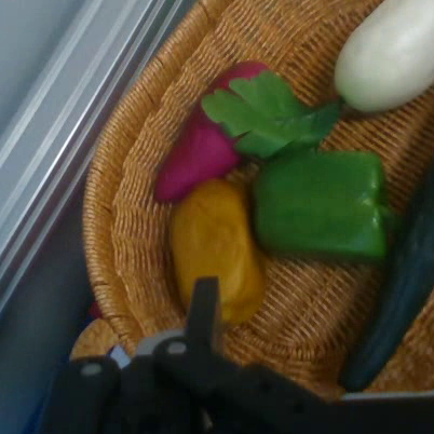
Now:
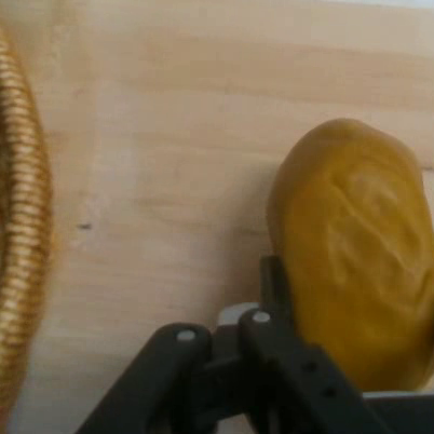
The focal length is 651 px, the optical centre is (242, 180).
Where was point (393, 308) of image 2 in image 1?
out of view
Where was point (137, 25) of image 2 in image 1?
out of view
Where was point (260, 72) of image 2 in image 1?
out of view
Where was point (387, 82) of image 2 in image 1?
out of view
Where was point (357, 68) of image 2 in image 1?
out of view
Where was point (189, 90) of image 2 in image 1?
out of view
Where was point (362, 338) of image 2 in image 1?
out of view
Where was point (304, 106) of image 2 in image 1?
out of view
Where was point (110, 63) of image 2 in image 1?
out of view
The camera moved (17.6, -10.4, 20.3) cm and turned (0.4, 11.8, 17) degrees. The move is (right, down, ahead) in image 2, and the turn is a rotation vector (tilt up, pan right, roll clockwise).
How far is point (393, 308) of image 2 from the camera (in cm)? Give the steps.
In image 1: out of view, so can't triangulate
Depth by eye ≈ 15.4 cm
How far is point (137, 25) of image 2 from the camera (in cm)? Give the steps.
In image 1: out of view, so can't triangulate
Depth by eye ≈ 27.4 cm
